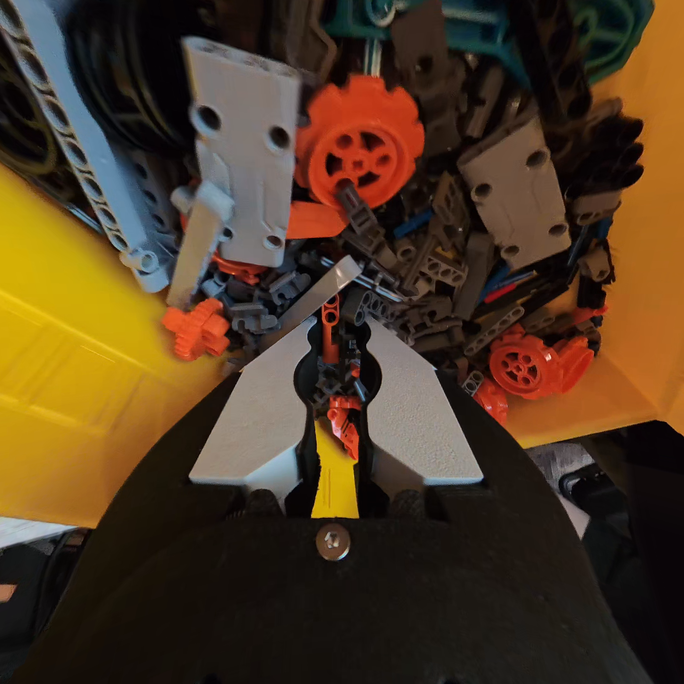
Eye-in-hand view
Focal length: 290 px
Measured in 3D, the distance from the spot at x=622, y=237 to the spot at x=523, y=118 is 0.08 m.
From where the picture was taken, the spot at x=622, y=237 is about 0.12 m away.
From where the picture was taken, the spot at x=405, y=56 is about 0.08 m away.
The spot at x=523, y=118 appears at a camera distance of 0.09 m.
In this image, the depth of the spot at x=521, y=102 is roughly 0.09 m.
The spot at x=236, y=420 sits 0.08 m from the camera.
